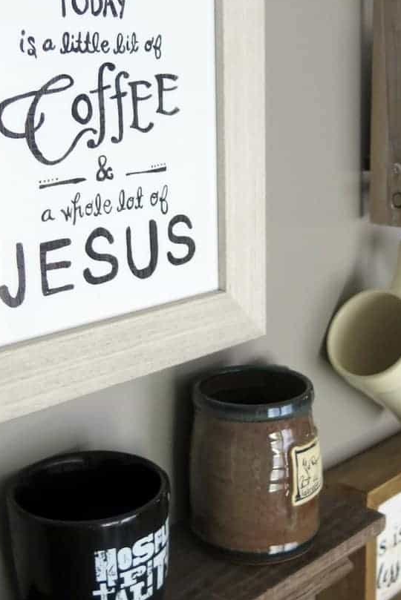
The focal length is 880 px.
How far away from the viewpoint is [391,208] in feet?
2.58

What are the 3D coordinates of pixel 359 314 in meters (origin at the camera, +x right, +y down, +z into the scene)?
(0.15, 0.01, 0.82)

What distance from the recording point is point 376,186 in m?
0.79

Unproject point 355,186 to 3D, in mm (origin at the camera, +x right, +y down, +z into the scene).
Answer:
(141, -103, 804)

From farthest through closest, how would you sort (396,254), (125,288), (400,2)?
(396,254) > (400,2) > (125,288)

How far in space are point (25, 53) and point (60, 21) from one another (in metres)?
0.03

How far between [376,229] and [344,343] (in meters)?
0.11

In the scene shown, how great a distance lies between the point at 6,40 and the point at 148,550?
31cm

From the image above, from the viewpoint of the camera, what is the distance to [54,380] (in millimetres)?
544

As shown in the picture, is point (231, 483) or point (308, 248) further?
point (308, 248)

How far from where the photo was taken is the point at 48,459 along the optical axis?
1.94ft

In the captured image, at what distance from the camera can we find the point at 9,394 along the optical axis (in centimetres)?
52

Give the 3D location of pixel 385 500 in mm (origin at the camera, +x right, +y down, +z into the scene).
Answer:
(166, 180, 805)

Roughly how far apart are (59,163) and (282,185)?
0.25m

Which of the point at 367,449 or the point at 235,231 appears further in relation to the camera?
the point at 367,449

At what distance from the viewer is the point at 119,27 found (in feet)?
1.83

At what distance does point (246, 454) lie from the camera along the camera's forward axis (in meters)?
0.62

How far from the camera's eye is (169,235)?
0.61m

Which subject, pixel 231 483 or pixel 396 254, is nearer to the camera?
pixel 231 483

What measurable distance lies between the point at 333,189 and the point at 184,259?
215 mm

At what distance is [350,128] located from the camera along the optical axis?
2.57ft

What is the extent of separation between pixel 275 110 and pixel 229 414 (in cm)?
25

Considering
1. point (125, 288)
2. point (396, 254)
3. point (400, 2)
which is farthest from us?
point (396, 254)
